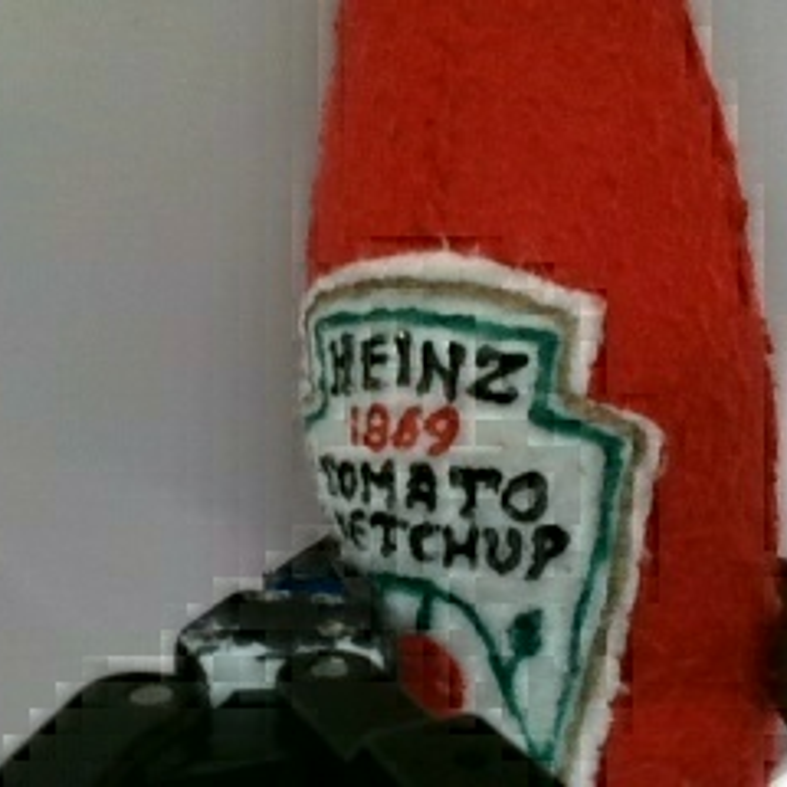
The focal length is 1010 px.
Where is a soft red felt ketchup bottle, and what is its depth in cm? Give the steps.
Position in the image: (552, 329)
Endpoints: (306, 393), (772, 393)
Size in the image = 772 - 306 = 466 px
Physical size ≈ 6.9 cm
Distance = focal length * physical size / size in the image = 1010 * 6.9 / 466 = 15.0 cm
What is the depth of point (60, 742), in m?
0.094
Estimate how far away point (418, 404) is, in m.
0.141
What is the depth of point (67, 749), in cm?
9.2
